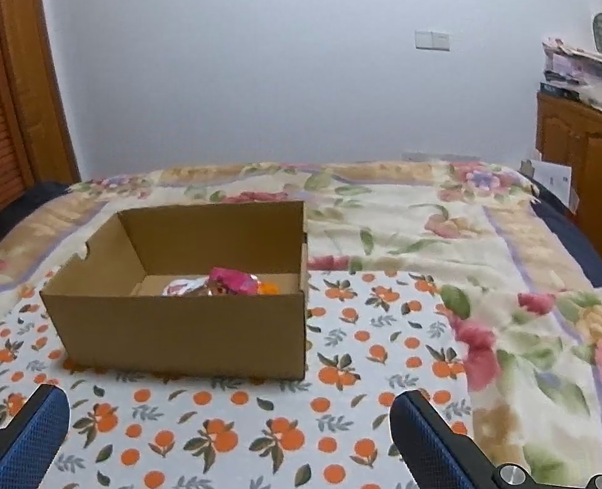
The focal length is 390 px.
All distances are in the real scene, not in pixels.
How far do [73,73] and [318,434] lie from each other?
7.271ft

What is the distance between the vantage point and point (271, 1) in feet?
5.22

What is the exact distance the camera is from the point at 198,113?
1871 millimetres

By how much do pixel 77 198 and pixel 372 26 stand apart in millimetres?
1496

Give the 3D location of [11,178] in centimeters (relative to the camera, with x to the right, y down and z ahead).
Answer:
(-84.1, -22.0, 90.1)

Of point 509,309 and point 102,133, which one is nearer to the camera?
point 509,309

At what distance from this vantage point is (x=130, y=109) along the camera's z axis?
186.2 centimetres

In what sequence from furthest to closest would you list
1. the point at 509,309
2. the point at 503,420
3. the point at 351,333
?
1. the point at 509,309
2. the point at 351,333
3. the point at 503,420

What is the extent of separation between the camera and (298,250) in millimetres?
607

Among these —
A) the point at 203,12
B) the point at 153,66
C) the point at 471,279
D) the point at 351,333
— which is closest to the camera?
the point at 351,333

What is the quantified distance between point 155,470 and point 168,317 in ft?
0.53

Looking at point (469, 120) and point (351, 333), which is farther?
point (469, 120)

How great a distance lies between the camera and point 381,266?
2.212 feet

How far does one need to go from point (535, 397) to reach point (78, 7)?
239.6 cm

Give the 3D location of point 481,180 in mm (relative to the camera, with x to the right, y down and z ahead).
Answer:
(535, -192, 1038)

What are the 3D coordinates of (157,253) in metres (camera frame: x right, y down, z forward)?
(-0.239, 0.014, 0.616)

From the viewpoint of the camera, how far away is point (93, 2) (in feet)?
5.11

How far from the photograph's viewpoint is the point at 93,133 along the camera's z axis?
6.330 ft

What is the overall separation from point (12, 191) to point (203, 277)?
77.1cm

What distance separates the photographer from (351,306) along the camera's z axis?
551 millimetres

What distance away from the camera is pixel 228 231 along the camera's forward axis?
0.60 meters

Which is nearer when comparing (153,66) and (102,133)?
(153,66)

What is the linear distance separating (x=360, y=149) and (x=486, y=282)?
140.4 centimetres
